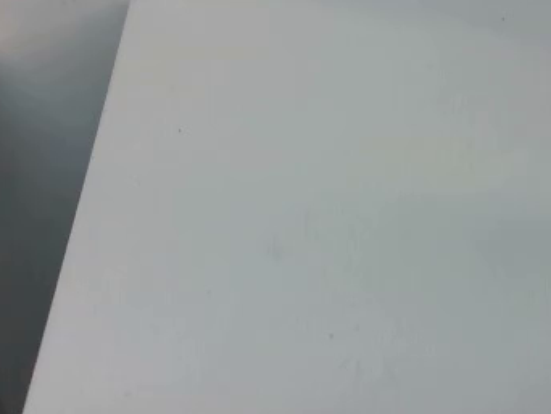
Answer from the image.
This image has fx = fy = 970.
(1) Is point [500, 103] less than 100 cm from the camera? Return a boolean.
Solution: True
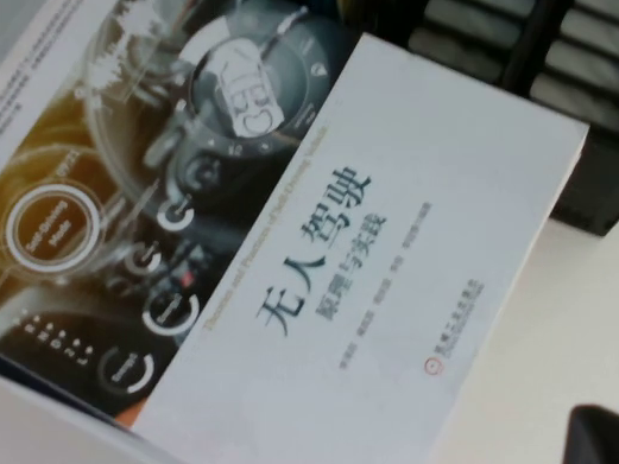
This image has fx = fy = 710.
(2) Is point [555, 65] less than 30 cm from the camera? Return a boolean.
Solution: False
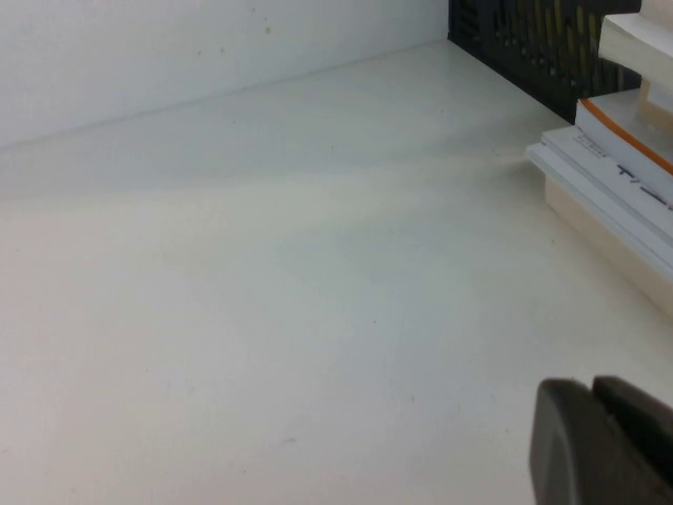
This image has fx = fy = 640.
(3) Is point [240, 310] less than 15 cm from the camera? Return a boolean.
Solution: False
